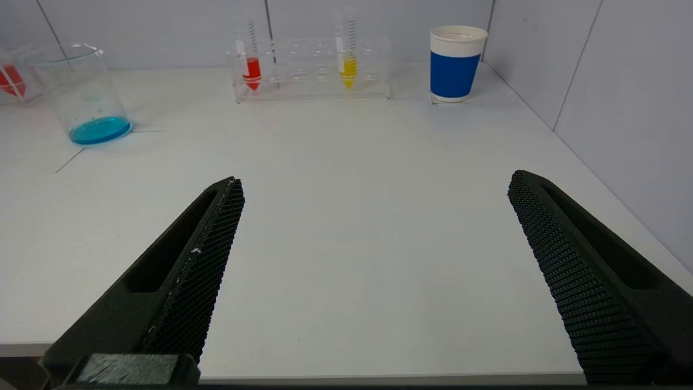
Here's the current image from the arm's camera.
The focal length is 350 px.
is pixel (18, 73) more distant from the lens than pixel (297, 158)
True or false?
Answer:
true
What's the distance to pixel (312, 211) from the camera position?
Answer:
13.1 inches
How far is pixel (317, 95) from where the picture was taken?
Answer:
21.6 inches
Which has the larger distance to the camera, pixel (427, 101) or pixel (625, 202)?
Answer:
pixel (427, 101)
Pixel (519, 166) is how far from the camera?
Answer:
15.1 inches
